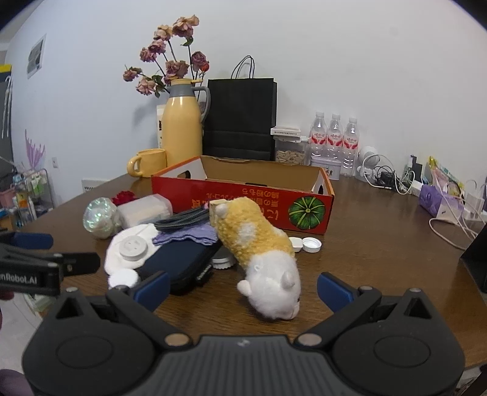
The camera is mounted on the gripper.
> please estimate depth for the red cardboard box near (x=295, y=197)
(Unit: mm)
355 mm.
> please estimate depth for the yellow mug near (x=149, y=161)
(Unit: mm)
629 mm.
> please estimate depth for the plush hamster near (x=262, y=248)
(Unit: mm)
227 mm.
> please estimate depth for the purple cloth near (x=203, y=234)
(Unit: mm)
254 mm.
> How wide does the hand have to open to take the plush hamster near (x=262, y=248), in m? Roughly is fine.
0.06 m.
